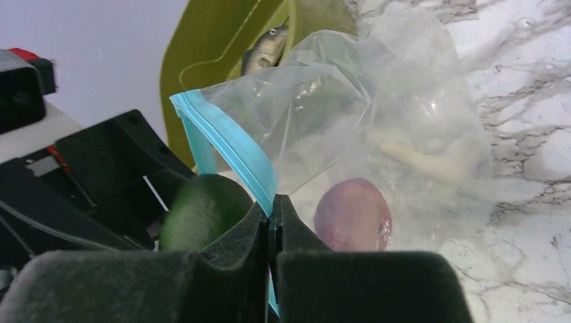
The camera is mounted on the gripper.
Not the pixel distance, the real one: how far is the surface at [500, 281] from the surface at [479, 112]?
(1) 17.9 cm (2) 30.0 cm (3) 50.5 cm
(1) 17.9 cm
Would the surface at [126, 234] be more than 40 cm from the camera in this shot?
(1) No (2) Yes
(1) No
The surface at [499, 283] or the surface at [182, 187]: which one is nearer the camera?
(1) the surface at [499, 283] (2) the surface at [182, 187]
(2) the surface at [182, 187]
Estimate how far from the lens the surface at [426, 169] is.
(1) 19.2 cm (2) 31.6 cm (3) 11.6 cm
(2) 31.6 cm
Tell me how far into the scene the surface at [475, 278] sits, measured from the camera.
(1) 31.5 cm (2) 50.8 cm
(1) 31.5 cm
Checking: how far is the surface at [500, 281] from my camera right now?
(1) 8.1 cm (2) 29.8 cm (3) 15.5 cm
(2) 29.8 cm
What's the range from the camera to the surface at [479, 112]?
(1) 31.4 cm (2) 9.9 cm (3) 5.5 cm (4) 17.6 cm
(1) 31.4 cm
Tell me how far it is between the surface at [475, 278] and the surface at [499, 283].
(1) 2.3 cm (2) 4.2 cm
(1) 2.3 cm
